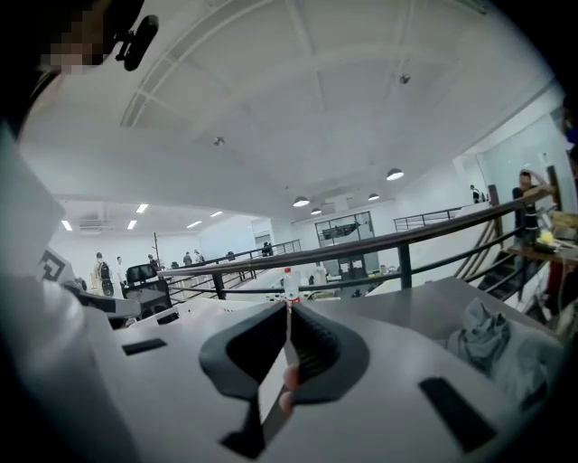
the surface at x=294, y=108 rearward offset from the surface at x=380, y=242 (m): 1.56
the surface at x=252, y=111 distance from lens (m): 2.14
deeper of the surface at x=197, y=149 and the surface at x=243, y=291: surface at x=197, y=149
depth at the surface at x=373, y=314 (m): 0.45
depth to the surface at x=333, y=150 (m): 3.60
